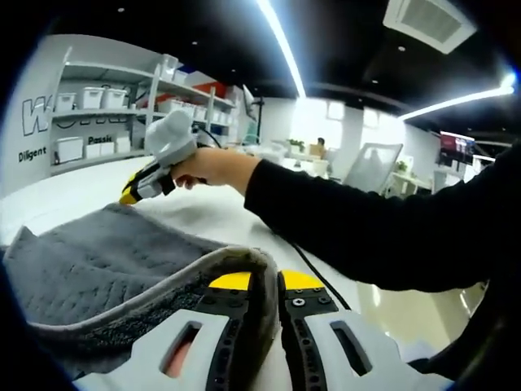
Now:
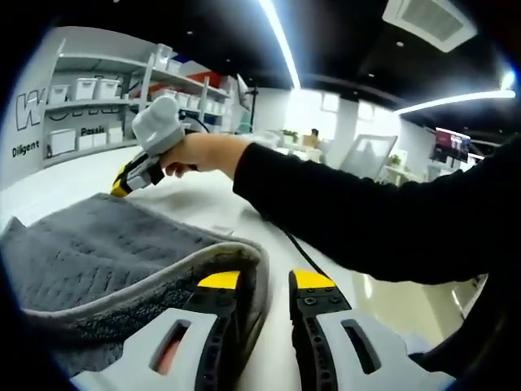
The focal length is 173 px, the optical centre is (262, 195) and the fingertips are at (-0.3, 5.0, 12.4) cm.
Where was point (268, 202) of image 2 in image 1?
[277, 217]
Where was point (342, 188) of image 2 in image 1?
[348, 203]
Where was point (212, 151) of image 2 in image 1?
[223, 167]
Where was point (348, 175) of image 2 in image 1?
[354, 190]
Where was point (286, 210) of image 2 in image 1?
[295, 222]
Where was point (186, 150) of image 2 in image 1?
[196, 163]
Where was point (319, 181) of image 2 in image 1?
[326, 196]
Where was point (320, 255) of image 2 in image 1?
[328, 268]
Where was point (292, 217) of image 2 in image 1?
[301, 231]
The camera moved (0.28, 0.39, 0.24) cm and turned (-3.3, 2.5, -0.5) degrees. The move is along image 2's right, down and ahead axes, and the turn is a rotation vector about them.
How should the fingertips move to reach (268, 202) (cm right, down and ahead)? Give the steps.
Match in image 1: (277, 217)
Lens distortion: small
With the camera's turn undone = (277, 217) rotated by (3.3, -2.5, 0.5) degrees = (269, 207)
Parallax in y = 207 - 202 = 5 px, too small to triangulate
Estimated depth ~ 26.7 cm
Right of the camera = (x - centre x) * depth / focal length = (268 - 262) * 26.7 / 173 = 0.9 cm
Down from the camera = (y - centre y) * depth / focal length = (202 - 195) * 26.7 / 173 = 1.1 cm
Offset = (right, down, depth) - fingertips = (0.9, 1.1, 26.7) - (-0.3, 5.0, 12.4) = (1.2, -3.9, 14.3) cm
Between the fingers? no
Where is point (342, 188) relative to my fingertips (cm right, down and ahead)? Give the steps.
Match in image 1: (348, 203)
Lens distortion: small
With the camera's turn undone = (348, 203) rotated by (3.3, -2.5, 0.5) degrees = (339, 194)
Parallax in y = 194 - 188 = 6 px, too small to triangulate
Estimated depth ~ 22.4 cm
Right of the camera ~ 11.2 cm
Down from the camera ~ -0.9 cm
Offset = (right, down, depth) - fingertips = (11.2, -0.9, 22.4) - (-0.3, 5.0, 12.4) = (11.5, -5.9, 10.0) cm
Between the fingers? no
